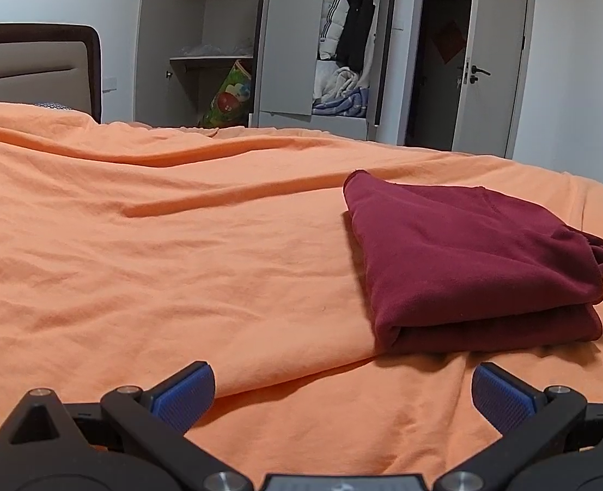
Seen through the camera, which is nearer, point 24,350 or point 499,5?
point 24,350

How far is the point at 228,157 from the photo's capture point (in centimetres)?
73.8

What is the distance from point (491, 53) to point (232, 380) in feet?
8.76

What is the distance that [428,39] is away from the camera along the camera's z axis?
3.78 metres

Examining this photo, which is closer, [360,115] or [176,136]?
[176,136]

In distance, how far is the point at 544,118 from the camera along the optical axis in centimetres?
259.5

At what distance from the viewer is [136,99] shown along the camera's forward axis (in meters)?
2.66

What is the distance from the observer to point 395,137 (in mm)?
2883

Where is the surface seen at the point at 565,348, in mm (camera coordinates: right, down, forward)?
(203, 79, 263)

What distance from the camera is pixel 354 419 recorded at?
20.0 cm

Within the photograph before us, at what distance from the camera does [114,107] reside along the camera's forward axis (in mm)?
2449

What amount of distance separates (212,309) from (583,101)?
116.27 inches

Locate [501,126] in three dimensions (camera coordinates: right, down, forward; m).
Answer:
(1.415, -0.877, 2.612)

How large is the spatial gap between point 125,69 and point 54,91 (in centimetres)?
93.9

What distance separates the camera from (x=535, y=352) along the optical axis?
0.855 feet

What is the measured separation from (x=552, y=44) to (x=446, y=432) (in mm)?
3225

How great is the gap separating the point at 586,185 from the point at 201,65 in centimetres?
318.0

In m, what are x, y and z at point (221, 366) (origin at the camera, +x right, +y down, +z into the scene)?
(-0.047, 0.069, 0.227)

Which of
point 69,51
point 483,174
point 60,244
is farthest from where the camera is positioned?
point 69,51

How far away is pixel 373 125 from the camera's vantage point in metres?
2.83

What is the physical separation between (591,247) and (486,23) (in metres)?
2.42

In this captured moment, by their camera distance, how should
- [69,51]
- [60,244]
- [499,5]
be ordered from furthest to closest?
[499,5] > [69,51] > [60,244]

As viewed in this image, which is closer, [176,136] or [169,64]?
[176,136]
